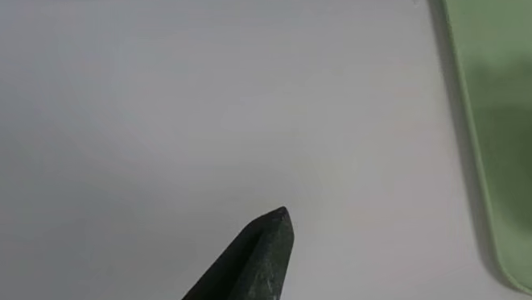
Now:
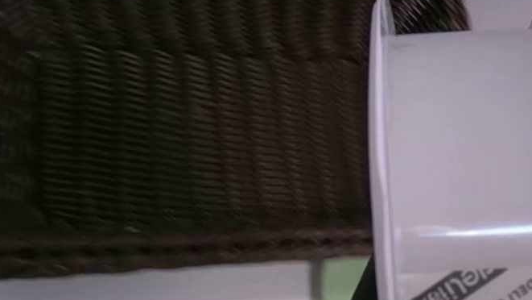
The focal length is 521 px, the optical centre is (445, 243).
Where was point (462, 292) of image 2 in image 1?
moved
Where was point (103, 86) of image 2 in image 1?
out of view
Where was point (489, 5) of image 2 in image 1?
out of view
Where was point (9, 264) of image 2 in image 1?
out of view
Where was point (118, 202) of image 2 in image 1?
out of view
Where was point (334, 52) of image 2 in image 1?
out of view
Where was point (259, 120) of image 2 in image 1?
out of view
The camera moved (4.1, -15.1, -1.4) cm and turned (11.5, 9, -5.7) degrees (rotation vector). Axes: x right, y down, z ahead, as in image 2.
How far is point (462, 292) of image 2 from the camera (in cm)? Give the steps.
In image 1: it moved, so can't triangulate
Depth ≈ 7.2 cm
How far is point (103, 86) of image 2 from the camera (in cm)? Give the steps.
In image 1: out of view, so can't triangulate
Depth ≈ 34.9 cm
